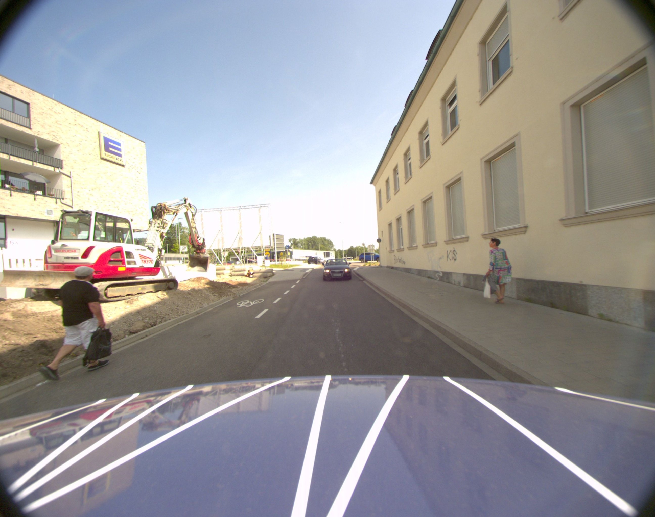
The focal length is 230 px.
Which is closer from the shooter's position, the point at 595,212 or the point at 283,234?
the point at 595,212

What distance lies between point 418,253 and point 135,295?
12182mm

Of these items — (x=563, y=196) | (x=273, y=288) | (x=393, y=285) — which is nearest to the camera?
(x=563, y=196)

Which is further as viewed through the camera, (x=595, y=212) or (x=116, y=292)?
(x=116, y=292)

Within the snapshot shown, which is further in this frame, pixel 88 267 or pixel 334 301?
pixel 334 301

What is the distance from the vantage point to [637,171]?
143 inches

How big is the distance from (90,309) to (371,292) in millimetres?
8595

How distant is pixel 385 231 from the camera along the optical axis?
19.9 m

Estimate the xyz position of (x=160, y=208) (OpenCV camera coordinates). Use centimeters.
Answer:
(-642, -199, 875)

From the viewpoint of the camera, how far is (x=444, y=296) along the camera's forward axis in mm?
7615

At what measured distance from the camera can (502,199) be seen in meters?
6.52

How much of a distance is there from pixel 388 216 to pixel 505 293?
13792 millimetres

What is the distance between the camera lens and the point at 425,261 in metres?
11.7

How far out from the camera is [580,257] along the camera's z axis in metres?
4.36

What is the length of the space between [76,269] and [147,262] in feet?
5.09

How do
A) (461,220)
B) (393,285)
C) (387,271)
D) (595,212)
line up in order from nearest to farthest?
(595,212)
(461,220)
(393,285)
(387,271)

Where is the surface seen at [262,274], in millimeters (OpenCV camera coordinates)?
(-4989, 996, 17307)

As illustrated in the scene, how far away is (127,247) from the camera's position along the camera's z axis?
24.8ft

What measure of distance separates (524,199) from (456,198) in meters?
3.44

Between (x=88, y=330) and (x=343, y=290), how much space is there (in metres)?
8.74

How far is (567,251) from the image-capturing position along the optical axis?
15.1 feet

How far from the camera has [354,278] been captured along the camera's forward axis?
15.8 m

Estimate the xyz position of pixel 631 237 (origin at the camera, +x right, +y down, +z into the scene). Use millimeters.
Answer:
(4737, -371, 3599)
